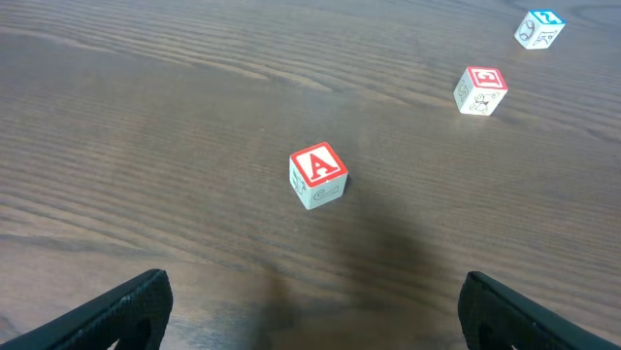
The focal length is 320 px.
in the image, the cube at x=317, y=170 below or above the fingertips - above
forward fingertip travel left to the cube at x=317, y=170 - 0.116 m
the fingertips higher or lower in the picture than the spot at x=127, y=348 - higher
